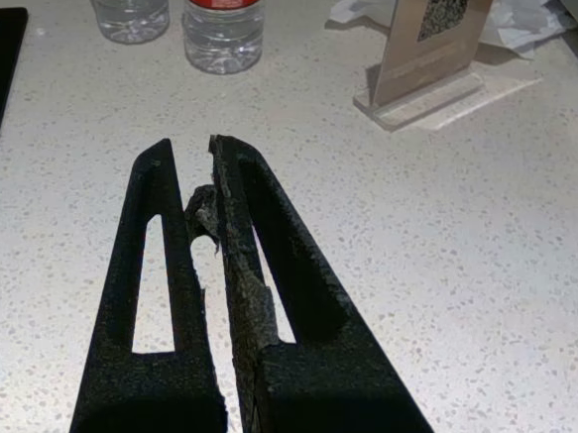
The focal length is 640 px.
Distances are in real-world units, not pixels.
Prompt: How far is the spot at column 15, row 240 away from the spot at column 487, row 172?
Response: 32.1 centimeters

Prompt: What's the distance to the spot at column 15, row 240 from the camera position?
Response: 39.5 centimeters

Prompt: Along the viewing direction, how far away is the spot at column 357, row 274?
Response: 40.5 centimeters

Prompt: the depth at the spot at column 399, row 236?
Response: 42.9 centimeters

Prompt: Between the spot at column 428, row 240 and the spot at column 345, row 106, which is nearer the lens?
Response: the spot at column 428, row 240

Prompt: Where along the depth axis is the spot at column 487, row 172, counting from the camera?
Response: 47.1 centimeters

